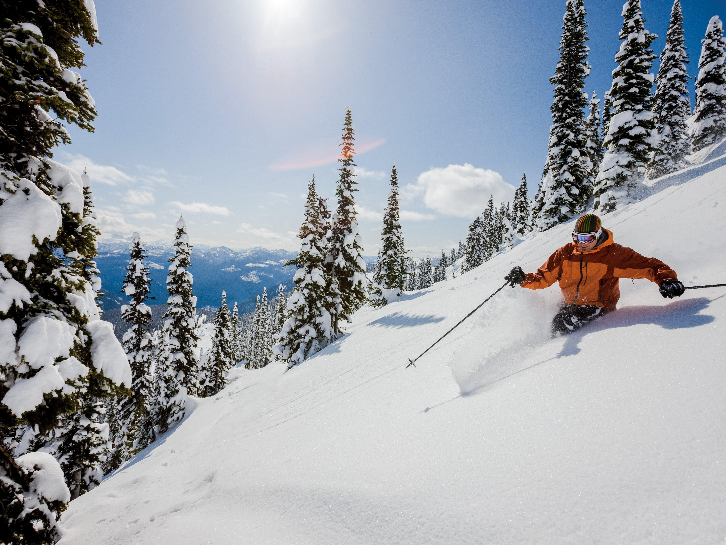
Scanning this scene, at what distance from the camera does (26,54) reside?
3.74m

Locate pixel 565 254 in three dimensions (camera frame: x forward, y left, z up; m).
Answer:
(4.83, -3.29, 0.29)

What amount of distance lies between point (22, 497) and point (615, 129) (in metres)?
26.6

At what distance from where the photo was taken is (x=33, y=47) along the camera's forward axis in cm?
383

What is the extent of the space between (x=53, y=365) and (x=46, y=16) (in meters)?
5.07

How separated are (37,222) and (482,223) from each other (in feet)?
198

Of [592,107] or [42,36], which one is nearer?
[42,36]

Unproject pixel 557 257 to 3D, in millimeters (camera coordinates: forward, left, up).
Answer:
(4936, -3242, 252)

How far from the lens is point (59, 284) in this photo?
4.10 meters

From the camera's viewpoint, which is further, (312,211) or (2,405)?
(312,211)

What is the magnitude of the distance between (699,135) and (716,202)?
3213 cm

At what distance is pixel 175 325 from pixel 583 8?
3712 cm

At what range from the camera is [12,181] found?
3.62 meters

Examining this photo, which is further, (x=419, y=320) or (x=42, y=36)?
(x=419, y=320)

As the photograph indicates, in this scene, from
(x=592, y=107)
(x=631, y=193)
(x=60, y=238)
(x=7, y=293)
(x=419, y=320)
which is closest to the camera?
(x=7, y=293)

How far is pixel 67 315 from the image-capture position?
14.0ft

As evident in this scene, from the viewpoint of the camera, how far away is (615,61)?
18223 mm

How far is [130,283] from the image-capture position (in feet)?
59.9

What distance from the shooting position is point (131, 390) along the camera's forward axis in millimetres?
4390

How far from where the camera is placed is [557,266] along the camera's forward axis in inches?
195

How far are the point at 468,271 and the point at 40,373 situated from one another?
2742 cm

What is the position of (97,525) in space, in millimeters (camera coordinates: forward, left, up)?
(5008, 4582, -4349)

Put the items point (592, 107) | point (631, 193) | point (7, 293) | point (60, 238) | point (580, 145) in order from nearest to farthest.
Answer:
point (7, 293) → point (60, 238) → point (631, 193) → point (580, 145) → point (592, 107)
